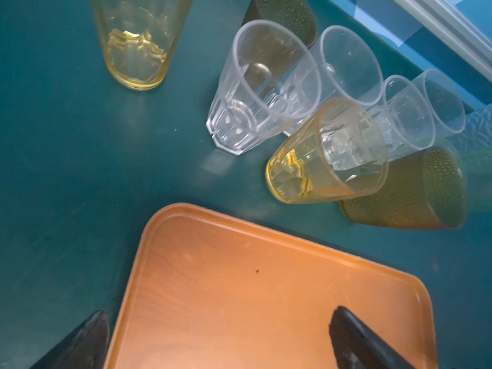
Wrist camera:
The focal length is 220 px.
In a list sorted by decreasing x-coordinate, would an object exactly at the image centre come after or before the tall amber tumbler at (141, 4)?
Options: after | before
before

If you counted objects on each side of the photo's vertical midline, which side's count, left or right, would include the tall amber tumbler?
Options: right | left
left

